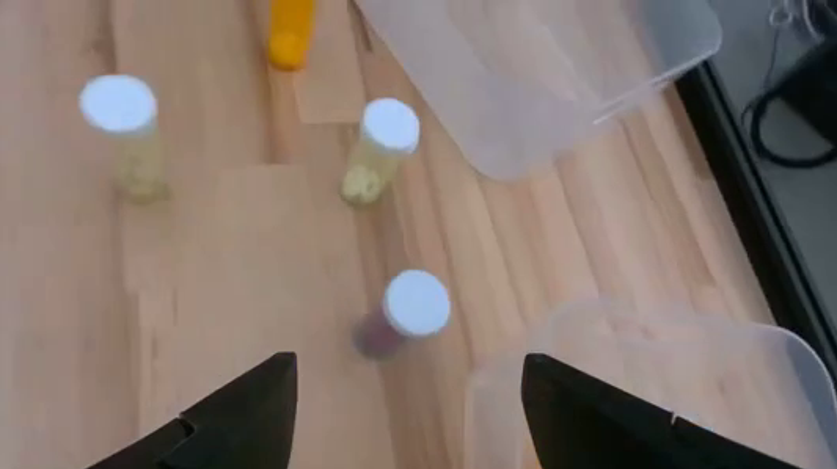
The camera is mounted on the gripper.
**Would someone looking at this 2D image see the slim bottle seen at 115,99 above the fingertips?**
Yes.

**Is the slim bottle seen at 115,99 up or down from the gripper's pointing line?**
Up.

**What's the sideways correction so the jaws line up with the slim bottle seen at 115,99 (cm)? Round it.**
Left 11cm.

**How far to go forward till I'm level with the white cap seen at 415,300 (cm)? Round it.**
9cm.

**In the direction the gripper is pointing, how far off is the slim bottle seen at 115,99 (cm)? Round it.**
11cm.

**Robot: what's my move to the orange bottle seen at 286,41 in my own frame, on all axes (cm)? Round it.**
Left 6cm / up 8cm / forward 21cm.

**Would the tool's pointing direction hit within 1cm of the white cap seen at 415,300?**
No.

